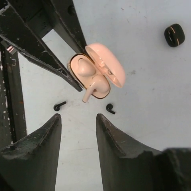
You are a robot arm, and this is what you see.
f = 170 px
Say whether the arm needs to shift left or right to align with the case at x=96, y=77.
Right, judging by the image.

Find the depth of the case at x=96, y=77.
16.8 centimetres.

